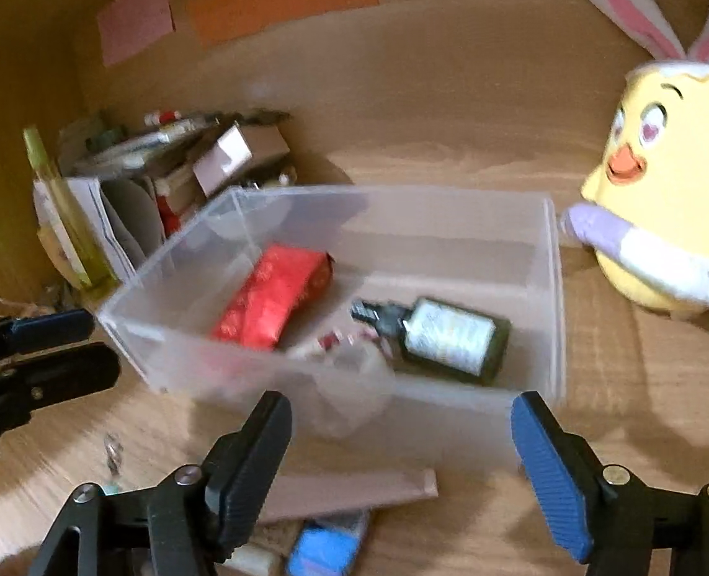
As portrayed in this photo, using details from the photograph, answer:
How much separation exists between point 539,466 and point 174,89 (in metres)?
0.50

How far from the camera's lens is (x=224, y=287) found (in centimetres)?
31.9

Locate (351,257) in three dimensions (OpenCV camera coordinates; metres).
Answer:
(-0.003, -0.025, 0.315)

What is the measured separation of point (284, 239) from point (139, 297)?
0.449 ft

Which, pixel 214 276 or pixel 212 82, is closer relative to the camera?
pixel 214 276

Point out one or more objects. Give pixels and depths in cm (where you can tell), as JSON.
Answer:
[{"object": "red packet", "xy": [271, 296], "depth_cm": 28.1}, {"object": "clear tape roll", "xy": [356, 382]}, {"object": "blue box", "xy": [321, 556], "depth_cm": 14.5}, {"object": "pink tube", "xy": [345, 491], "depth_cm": 16.3}, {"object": "dark green spray bottle", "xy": [448, 338], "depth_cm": 19.2}, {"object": "clear plastic bin", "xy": [554, 288]}]

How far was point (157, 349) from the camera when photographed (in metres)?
0.20

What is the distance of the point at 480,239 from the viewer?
0.26m

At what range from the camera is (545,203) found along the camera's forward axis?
22.2 centimetres

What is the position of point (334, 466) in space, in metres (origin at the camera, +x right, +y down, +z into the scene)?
(-0.013, 0.096, 0.191)

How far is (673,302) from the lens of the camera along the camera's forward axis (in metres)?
0.18

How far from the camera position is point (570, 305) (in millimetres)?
245

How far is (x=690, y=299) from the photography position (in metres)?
0.14

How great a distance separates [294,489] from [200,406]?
10.5cm

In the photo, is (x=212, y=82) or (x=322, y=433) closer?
(x=322, y=433)

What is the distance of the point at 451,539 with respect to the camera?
14.6 cm

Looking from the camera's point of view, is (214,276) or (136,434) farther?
(214,276)

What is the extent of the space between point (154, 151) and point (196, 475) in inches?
12.76
